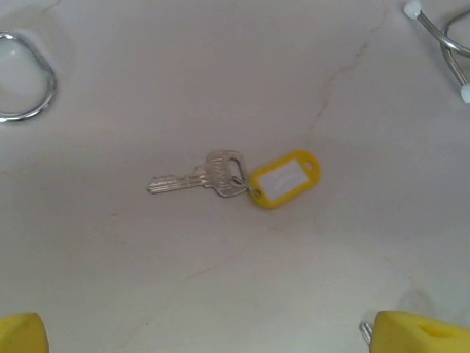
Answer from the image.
jaws right of the yellow tag? Return a boolean. Answer: False
If the gripper travels 31 centimeters the way it's pointing, do its fingertips stop short of the point level with the yellow tag? Return a boolean. Answer: False
Does the silver key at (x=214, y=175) sit within 3 centimeters of the gripper's aim axis? Return a boolean. Answer: True
Determine whether a 6 centimeters forward translation of the gripper moves the fingertips beyond the point level with the silver key. Return a boolean. Answer: False
